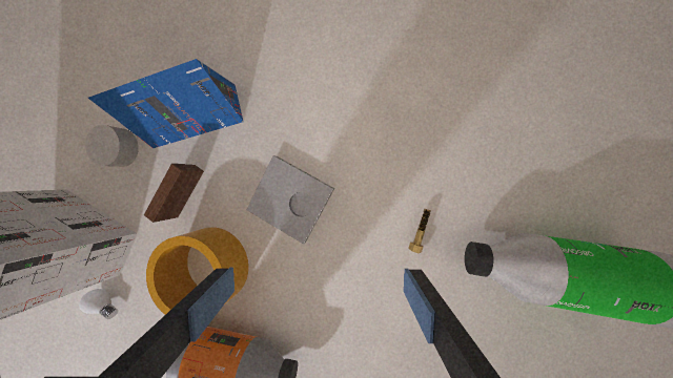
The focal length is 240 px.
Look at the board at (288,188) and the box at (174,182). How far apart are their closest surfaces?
roughly 0.076 meters

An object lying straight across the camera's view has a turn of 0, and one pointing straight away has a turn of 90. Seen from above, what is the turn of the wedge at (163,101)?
roughly 13 deg

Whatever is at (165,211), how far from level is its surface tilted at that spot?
roughly 89 deg

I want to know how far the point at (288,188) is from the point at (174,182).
roughly 0.127 meters

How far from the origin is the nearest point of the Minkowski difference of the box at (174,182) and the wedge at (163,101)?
roughly 0.035 meters

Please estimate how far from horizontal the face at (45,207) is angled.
roughly 90 deg

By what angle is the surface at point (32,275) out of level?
roughly 90 deg

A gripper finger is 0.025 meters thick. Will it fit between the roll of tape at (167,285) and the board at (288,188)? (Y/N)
Y

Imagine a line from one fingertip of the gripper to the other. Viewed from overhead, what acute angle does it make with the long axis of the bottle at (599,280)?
roughly 7 deg

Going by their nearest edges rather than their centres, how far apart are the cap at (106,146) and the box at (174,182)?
roughly 0.079 meters

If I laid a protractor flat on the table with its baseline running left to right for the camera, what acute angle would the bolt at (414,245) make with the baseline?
roughly 74 deg

